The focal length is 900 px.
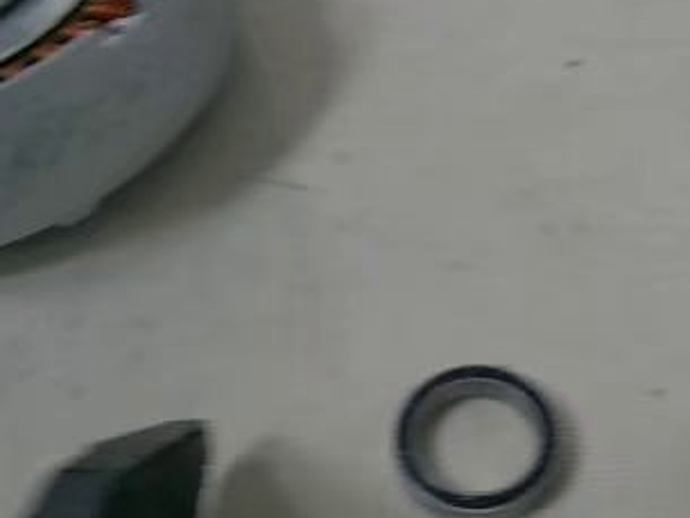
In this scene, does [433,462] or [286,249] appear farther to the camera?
[286,249]

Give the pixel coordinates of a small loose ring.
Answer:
(478, 442)

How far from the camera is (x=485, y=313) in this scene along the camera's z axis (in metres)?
0.13

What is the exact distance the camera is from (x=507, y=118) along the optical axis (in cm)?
15.1

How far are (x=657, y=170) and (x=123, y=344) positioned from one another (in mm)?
86

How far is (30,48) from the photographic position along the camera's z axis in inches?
5.41

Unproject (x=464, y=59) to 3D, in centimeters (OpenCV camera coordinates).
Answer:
(2.1, -3.5, 16.2)

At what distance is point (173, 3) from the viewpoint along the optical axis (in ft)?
0.45

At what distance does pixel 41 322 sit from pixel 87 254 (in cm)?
1.4

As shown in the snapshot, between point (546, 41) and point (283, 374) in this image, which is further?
point (546, 41)

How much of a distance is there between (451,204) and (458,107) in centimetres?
2.2

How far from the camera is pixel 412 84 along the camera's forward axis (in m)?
0.16

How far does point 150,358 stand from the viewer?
0.423 feet

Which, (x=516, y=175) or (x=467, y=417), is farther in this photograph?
(x=516, y=175)

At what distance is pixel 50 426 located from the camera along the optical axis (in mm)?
124

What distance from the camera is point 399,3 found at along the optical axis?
0.17 m

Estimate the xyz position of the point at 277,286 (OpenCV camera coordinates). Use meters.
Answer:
(-0.010, 0.004, 0.134)
